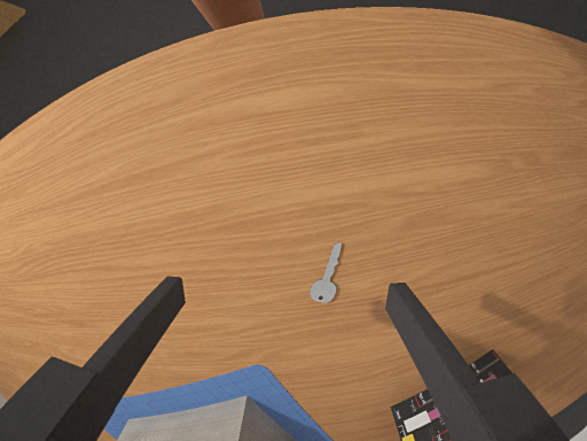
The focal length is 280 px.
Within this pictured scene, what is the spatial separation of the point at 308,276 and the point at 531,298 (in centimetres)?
25.7

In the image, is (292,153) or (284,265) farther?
(284,265)

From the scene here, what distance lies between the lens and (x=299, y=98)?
18.4 cm

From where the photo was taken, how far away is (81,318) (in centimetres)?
23.9

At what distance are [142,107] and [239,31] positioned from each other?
0.09 metres

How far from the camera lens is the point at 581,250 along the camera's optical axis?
20.9 cm

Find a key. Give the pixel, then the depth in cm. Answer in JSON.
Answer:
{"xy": [325, 281], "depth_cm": 21.5}

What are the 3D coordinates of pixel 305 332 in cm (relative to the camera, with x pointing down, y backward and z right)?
(9.8, -23.1, 1.1)

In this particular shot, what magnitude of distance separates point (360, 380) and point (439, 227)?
169mm

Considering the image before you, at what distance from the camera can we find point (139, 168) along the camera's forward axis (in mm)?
198

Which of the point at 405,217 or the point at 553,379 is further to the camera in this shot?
the point at 553,379

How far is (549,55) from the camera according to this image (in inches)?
6.26

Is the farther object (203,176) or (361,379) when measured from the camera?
(361,379)

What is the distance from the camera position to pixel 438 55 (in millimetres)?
171

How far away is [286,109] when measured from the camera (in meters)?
0.19

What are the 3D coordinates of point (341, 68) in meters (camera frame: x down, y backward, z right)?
(-0.109, -0.178, 0.034)

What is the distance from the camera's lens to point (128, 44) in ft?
2.84

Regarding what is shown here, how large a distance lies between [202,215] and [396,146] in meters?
0.15
